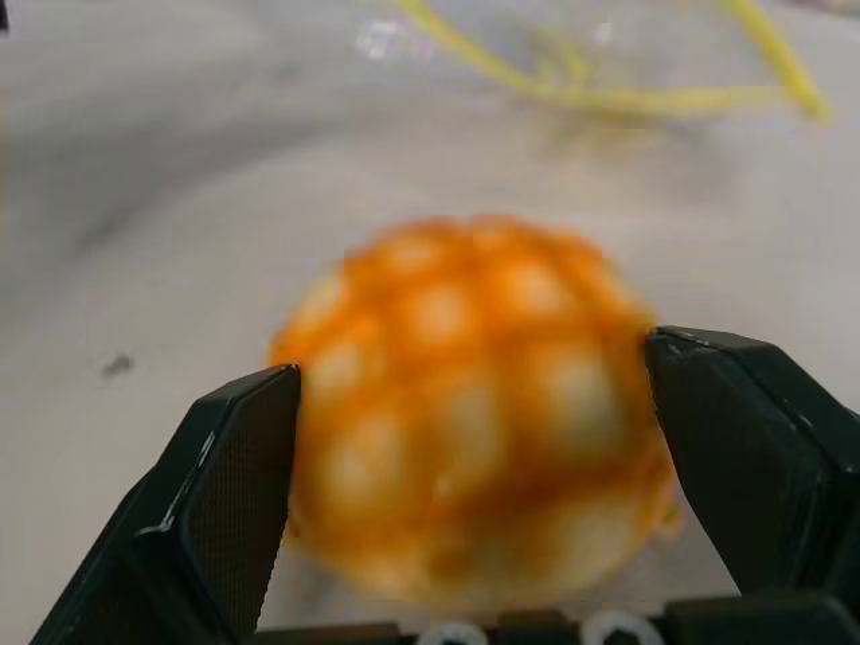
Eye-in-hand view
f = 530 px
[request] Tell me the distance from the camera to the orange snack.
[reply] 7.8 centimetres
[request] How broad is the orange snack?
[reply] 6.1 centimetres
